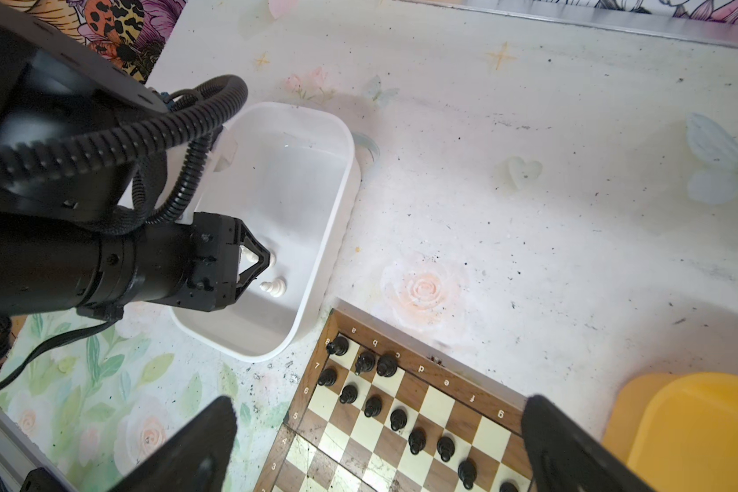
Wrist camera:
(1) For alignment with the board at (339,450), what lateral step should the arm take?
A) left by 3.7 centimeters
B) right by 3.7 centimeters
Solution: A) left by 3.7 centimeters
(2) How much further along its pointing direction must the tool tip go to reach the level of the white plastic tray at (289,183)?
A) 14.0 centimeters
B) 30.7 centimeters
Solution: B) 30.7 centimeters
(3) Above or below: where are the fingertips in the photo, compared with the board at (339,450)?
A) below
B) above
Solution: B) above
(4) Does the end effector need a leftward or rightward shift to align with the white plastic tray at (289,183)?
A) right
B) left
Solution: B) left
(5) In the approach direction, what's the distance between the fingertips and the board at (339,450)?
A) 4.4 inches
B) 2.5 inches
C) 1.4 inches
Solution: A) 4.4 inches
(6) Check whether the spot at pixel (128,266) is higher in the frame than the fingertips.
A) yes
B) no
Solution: A) yes
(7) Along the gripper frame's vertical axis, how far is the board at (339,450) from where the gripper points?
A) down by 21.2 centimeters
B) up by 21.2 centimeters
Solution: A) down by 21.2 centimeters
